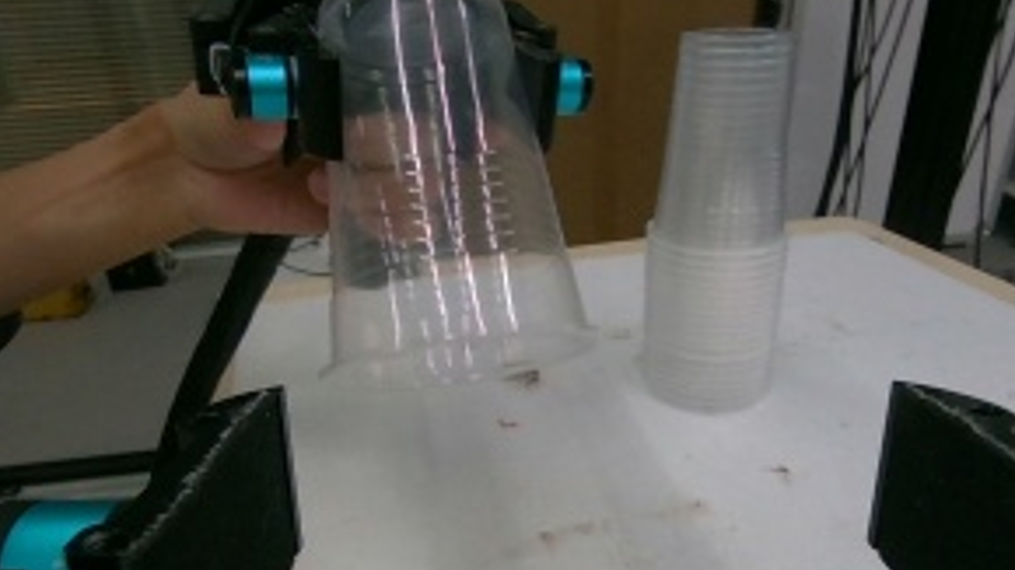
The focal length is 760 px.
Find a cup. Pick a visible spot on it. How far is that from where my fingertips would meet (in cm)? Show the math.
Where the fingertips would meet: pixel (563, 438), depth ~ 11.2 cm
Cup: pixel (456, 309), depth ~ 16.0 cm
Forward = object depth - fingertip depth = 16.0 - 11.2 = 4.8 cm
Right of the fingertips ~ -1.9 cm
Down from the fingertips ~ -2.4 cm
Distance = sqrt(forward**2 + right**2 + down**2) = sqrt(4.8**2 + (-1.9)**2 + (-2.4)**2) = 5.7 cm
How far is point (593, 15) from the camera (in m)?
1.682
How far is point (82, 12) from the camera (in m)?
2.356
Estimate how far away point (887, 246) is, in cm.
61.0
